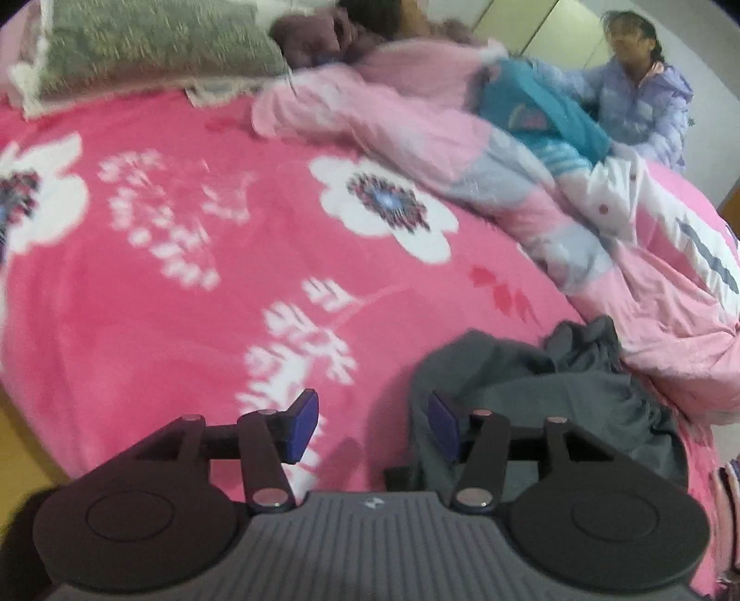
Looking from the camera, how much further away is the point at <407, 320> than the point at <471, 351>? 5.2 centimeters.
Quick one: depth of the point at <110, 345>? 15.4 centimeters.
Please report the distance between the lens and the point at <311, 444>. 18.3 centimeters.
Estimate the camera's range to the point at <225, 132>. 39.2 centimeters.
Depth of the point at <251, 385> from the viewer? 18.9 centimeters.
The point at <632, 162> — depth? 56.2 centimeters.
